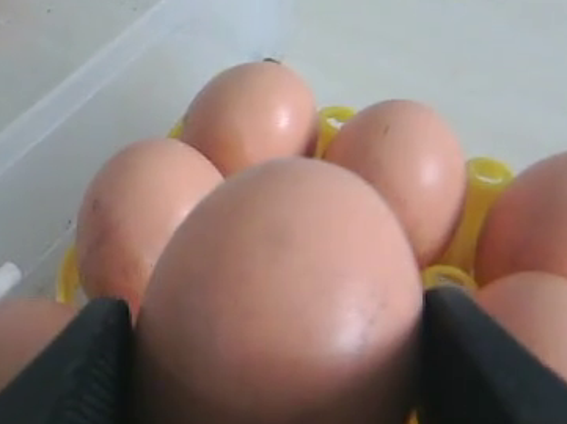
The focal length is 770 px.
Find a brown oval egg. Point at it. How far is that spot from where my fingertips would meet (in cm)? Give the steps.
Where the fingertips would meet: pixel (272, 354), depth ≈ 12.0 cm
Brown oval egg: pixel (277, 327), depth ≈ 9.5 cm
Forward = object depth − fingertip depth = 9.5 − 12.0 = -2.5 cm
Right of the fingertips ≈ 0.0 cm
Down from the fingertips ≈ -1.0 cm
Total distance = √(forward² + right² + down²) = √((-2.5)² + 0.0² + (-1.0)²) = 2.7 cm
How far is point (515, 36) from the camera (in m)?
0.35
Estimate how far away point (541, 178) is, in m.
0.20
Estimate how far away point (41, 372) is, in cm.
9.3
